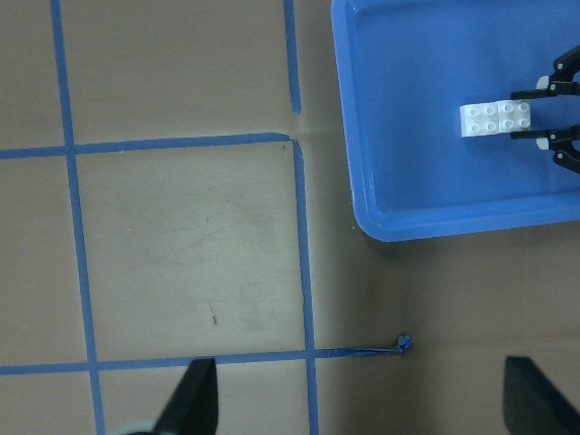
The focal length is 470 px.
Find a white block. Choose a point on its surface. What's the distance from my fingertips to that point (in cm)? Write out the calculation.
Where the fingertips would meet: at (362, 361), depth ≈ 16.0 cm
White block: at (509, 115), depth ≈ 47.1 cm
Forward = object depth − fingertip depth = 47.1 − 16.0 = 31.1 cm
Right of the fingertips ≈ 17.0 cm
Down from the fingertips ≈ -13.5 cm
Straight-line distance = √(forward² + right² + down²) = √(31.1² + 17.0² + (-13.5)²) = 37.9 cm
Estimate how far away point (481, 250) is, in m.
0.51
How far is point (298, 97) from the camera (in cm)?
49.3
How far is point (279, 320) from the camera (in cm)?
51.5
